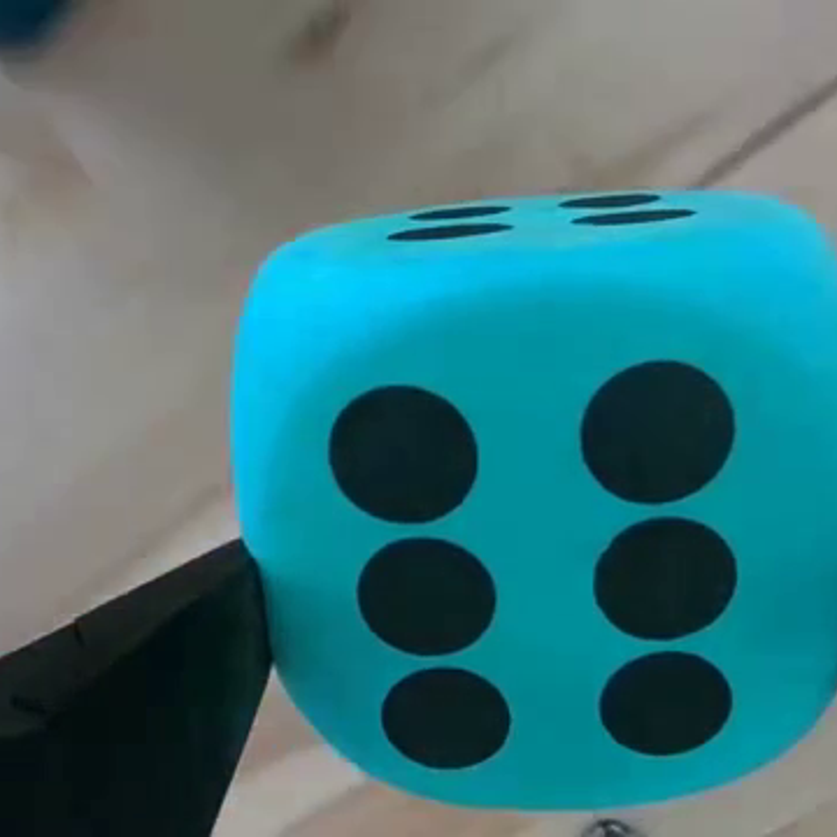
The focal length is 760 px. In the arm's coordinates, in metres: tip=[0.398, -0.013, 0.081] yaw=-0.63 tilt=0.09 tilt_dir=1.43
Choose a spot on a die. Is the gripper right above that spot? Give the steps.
Die: at (556, 387)
Spot straight below the gripper: (557, 556)
Gap right in the picture ≈ -0.002 m
Gap up in the picture ≈ 0.030 m
Picture right, in the arm's axes = (cos(yaw), sin(yaw)) = (cos(-0.63), sin(-0.63)) = (0.808, -0.589)
Picture up, in the arm's axes = (-sin(yaw), cos(yaw)) = (0.589, 0.808)
Move = gap right × picture right + gap up × picture up = -0.002 × (0.808, -0.589) + 0.030 × (0.589, 0.808) = (0.016, 0.025) m
Goal = tip + move = (0.398, -0.013) + (0.016, 0.025) = (0.414, 0.012) m
Distance to move = √(0.016² + 0.025²) = 0.030 m
Lined up (within 0.02 m)? 0.030 ≥ 0.02, so no
